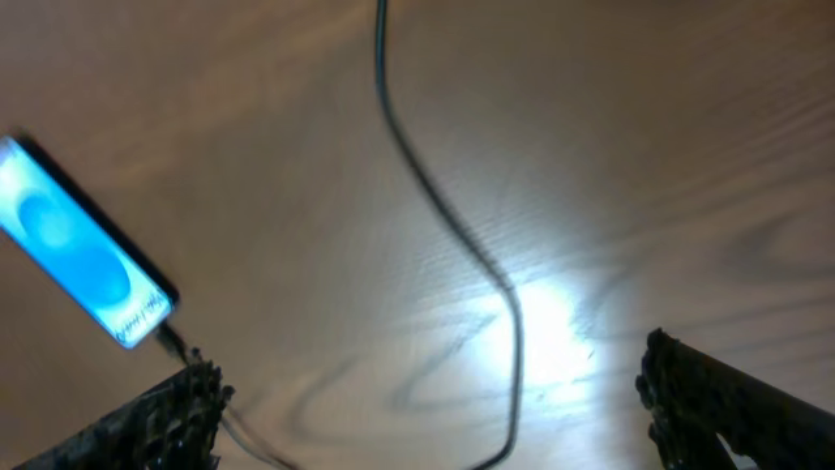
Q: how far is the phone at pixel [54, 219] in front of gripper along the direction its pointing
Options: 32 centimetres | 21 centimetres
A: 21 centimetres
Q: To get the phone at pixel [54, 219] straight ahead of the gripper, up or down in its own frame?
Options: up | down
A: down
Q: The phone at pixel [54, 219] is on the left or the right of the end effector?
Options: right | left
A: left
